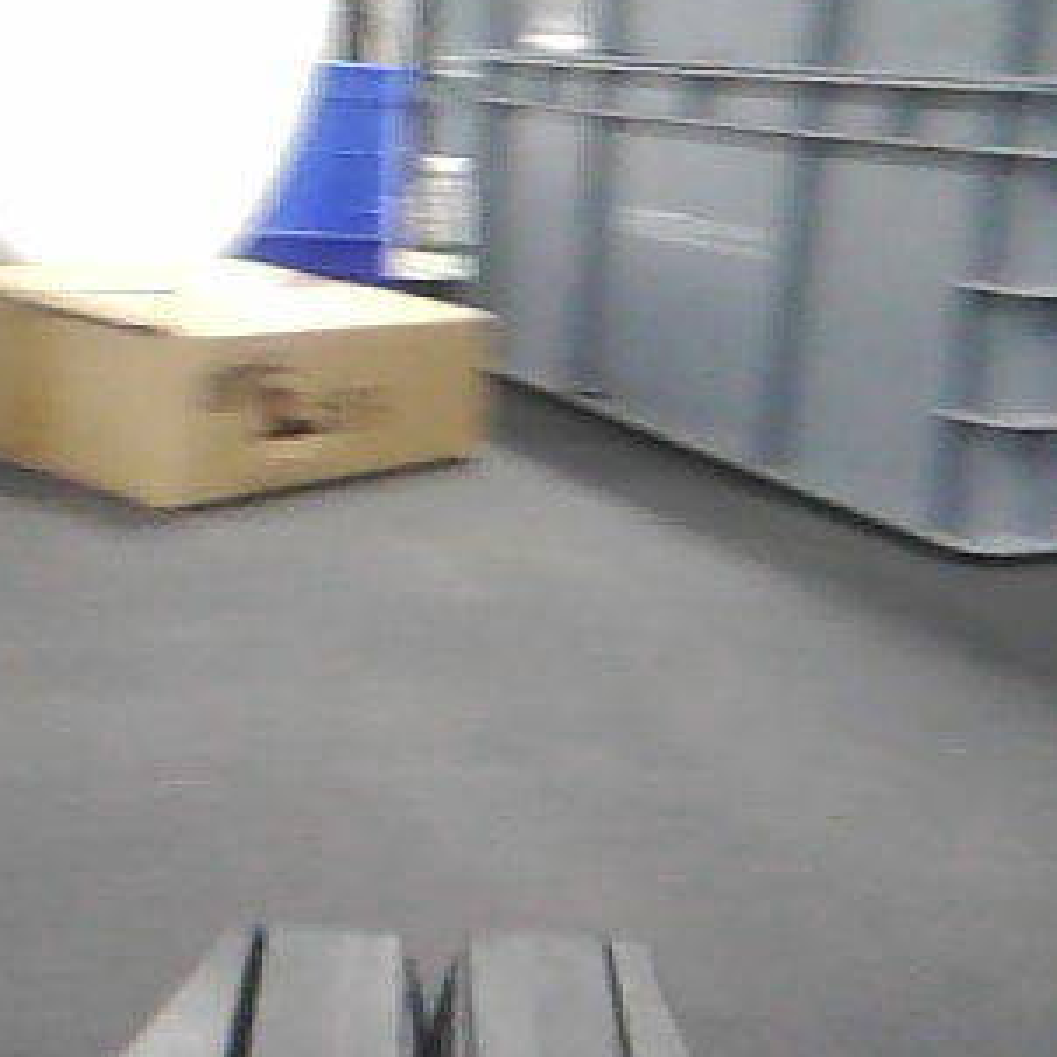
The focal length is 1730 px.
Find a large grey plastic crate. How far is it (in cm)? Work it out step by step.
Location: (1013, 320)
Endpoints: (995, 552), (1023, 80)
Size in the image = √((1023 − 995)² + (552 − 80)²) = 473 px
True size ≈ 21.8 cm
Distance = focal length × true size / size in the image = 1730 × 21.8 / 473 = 79.7 cm
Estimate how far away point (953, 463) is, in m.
0.853
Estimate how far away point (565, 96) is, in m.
1.147
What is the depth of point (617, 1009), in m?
0.106
